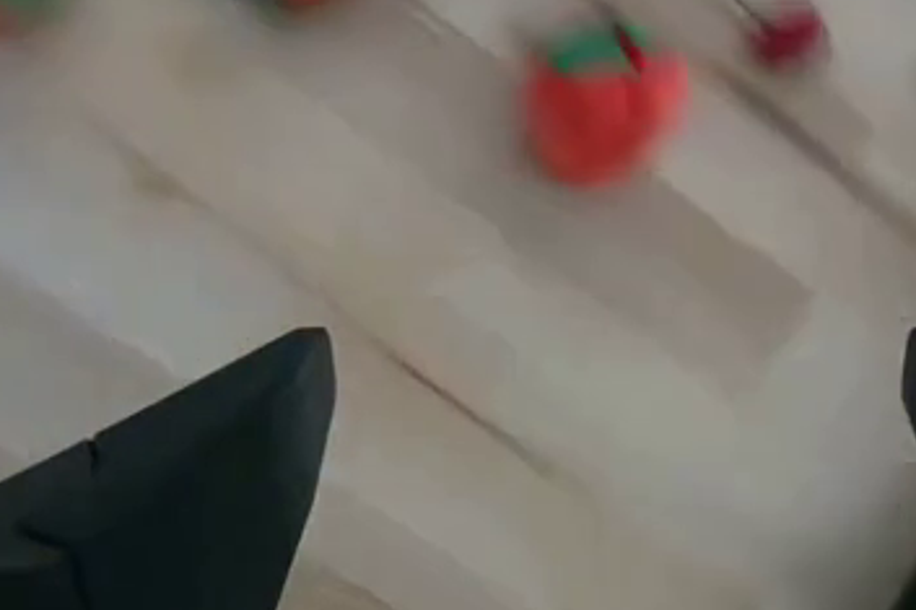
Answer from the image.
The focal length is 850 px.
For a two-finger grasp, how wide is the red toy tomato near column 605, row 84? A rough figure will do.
About 4 cm.
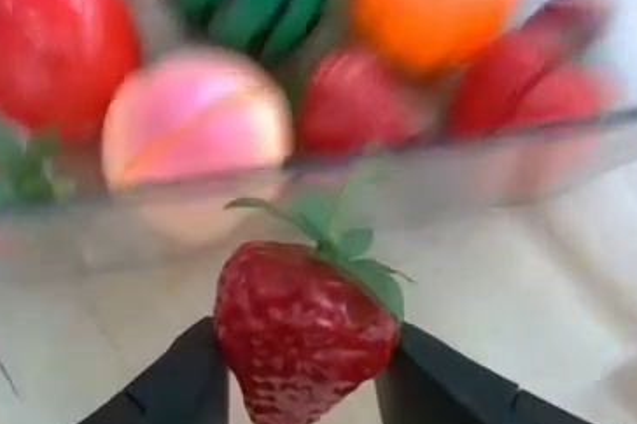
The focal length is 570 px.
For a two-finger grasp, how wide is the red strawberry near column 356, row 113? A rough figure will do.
About 3 cm.
